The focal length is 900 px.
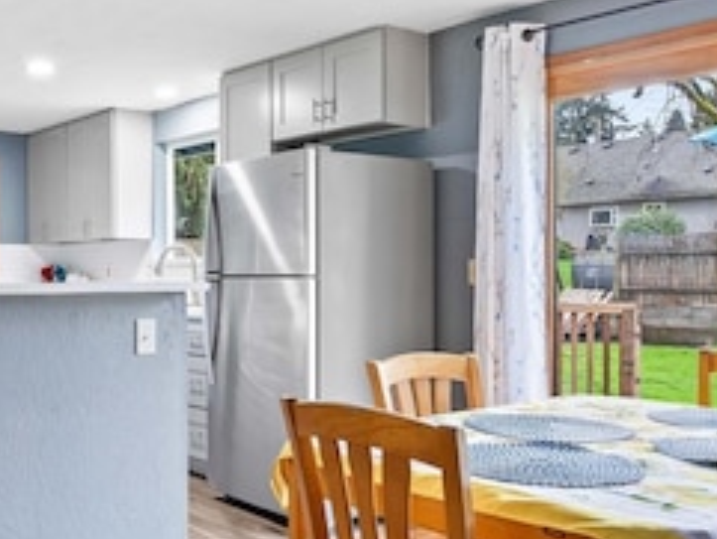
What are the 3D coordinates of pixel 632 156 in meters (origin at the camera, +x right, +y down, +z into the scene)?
(1.02, -0.44, 3.91)

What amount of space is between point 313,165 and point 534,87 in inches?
36.3

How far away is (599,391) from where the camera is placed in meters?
3.98

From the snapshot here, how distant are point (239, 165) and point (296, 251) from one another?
0.59 meters

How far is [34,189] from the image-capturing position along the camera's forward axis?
6409mm

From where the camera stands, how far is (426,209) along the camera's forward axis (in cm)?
437

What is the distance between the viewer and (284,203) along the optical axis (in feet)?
13.2

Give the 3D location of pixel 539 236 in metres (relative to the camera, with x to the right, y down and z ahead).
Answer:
(0.69, -0.13, 3.96)

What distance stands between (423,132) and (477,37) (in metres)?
0.49

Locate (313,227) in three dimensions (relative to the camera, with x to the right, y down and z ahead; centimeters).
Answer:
(-21, -18, 393)

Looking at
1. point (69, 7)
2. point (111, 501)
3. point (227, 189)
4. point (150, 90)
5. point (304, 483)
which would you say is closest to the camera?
point (304, 483)

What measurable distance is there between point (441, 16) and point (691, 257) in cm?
141

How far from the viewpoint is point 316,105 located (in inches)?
175

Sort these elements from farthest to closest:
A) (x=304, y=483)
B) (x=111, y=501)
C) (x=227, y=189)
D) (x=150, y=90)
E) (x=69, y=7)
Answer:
(x=150, y=90) > (x=227, y=189) > (x=69, y=7) > (x=111, y=501) > (x=304, y=483)

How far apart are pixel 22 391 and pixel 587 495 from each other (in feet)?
5.52

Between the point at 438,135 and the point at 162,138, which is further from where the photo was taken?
the point at 162,138

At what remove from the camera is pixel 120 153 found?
576 centimetres

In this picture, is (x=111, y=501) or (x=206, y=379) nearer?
(x=111, y=501)

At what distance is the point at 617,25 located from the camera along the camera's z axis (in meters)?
3.84

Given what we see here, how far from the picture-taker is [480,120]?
13.5 ft

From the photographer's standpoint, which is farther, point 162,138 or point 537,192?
point 162,138

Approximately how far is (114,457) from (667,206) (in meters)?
2.31

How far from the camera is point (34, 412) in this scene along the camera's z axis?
8.62 feet
